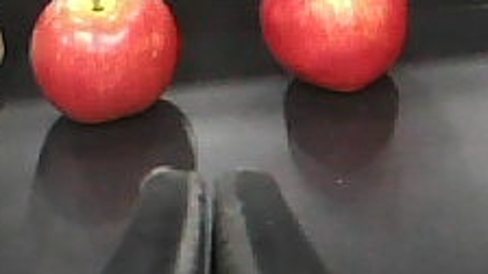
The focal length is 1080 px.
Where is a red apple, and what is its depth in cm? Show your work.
Position in the image: (334, 14)
Opposite edges: (260, 20), (406, 20)
Span in the image = 406 - 260 = 146 px
Actual span ≈ 9.6 cm
Distance from the camera = focal length × actual span / span in the image = 1080 × 9.6 / 146 = 71.0 cm
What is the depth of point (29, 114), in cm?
74.6
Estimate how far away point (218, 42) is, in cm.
81.6
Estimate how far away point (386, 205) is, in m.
0.599
